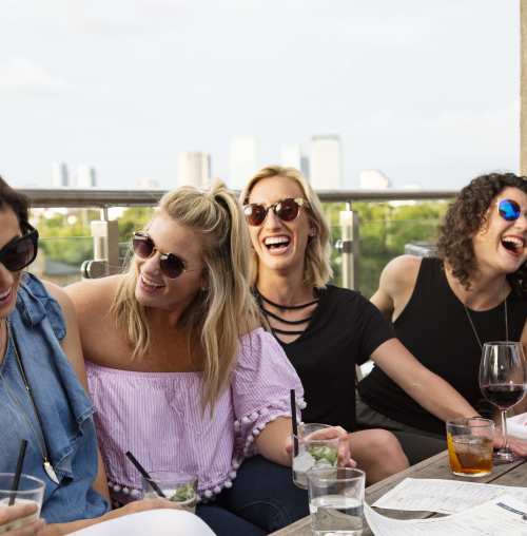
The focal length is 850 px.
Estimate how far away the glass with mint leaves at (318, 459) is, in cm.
194.1
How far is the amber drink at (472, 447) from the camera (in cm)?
194.4
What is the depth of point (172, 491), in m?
1.732
